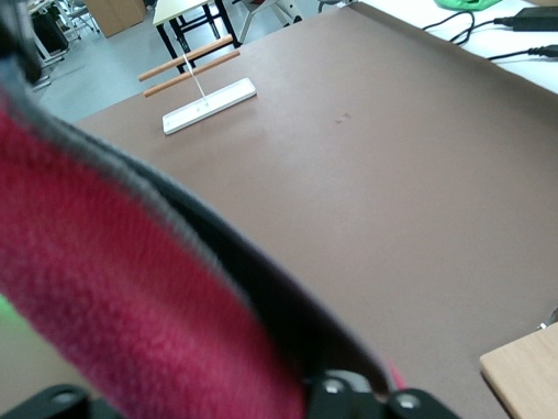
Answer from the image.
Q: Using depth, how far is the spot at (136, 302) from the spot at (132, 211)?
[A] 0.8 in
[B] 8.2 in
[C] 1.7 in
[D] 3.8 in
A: [A] 0.8 in
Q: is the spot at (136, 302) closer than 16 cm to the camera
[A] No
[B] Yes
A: [B] Yes
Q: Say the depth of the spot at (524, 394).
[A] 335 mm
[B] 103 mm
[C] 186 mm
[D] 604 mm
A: [A] 335 mm
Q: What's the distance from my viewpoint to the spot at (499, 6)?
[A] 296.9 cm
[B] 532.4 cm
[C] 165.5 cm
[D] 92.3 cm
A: [D] 92.3 cm
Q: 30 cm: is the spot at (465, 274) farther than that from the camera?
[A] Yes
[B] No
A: [A] Yes
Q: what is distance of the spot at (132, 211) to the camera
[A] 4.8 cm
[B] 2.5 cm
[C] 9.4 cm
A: [C] 9.4 cm
